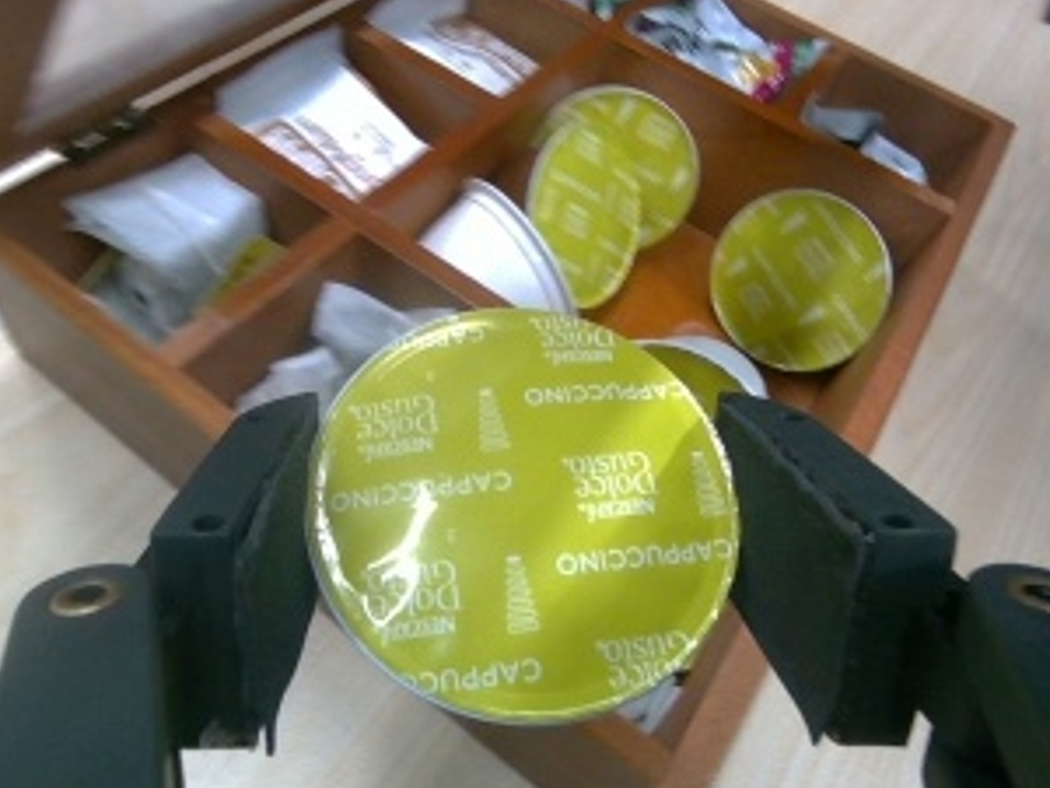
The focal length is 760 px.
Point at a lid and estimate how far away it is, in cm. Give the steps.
Pixel: (523, 534)
Edge pixels: (313, 516), (736, 516)
Size in the image = 736 - 313 = 423 px
Actual size: about 4.6 cm
Distance from the camera = focal length * actual size / size in the image = 760 * 4.6 / 423 = 8.3 cm
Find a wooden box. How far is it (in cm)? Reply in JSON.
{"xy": [621, 772], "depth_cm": 13.0}
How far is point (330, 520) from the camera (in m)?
0.080
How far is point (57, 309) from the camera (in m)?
0.161
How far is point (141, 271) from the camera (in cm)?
18.0
